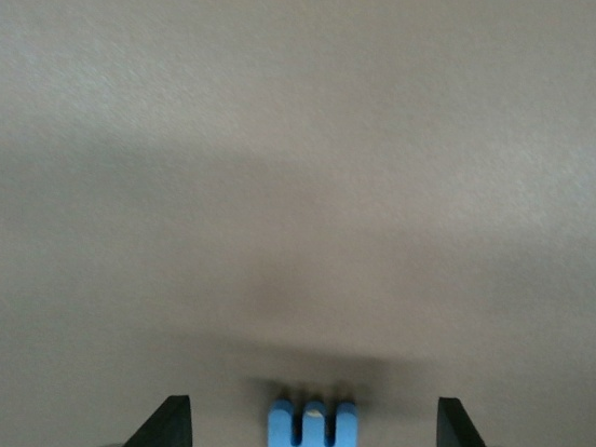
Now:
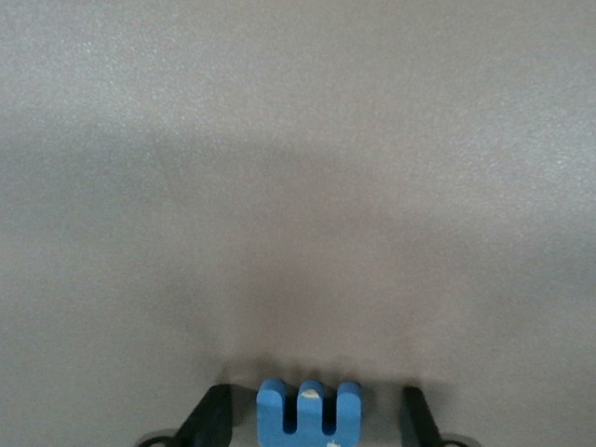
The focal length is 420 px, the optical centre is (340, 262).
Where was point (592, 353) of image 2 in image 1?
[548, 380]
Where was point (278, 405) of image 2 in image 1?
[287, 422]
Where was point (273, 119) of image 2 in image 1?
[289, 186]
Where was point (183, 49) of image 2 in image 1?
[215, 127]
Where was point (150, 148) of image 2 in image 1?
[185, 207]
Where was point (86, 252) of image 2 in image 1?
[126, 291]
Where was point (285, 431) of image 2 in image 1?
[292, 443]
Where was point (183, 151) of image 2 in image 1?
[212, 210]
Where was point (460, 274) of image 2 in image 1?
[440, 315]
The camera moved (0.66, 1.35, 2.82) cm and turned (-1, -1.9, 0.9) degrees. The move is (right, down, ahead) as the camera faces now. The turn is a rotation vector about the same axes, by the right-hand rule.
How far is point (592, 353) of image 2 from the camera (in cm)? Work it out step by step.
In image 1: (548, 380)
Lens distortion: small
With the camera's turn undone = (548, 380) rotated by (1, 1.9, -0.9) degrees = (566, 371)
Shift in x = 566 − 592 = -26 px
Pixels from centre = 566 − 340 = 226 px
Depth = (focal length × move right − pixels from centre × move ahead) / shift = (420 × 0.66 − 226 × 2.82) / (-26) = (277.2 − 637.32) / (-26) = -360.12 / (-26) = 13.9 cm
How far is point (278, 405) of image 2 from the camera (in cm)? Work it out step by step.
In image 1: (287, 422)
Lens distortion: small
With the camera's turn undone = (287, 422) rotated by (1, 1.9, -0.9) degrees = (304, 414)
Shift in x = 304 − 278 = 26 px
Pixels from centre = 304 − 340 = -36 px
Depth = (focal length × move right − pixels from centre × move ahead) / shift = (420 × 0.66 − (-36) × 2.82) / 26 = (277.2 − (-101.52)) / 26 = 378.72 / 26 = 14.6 cm
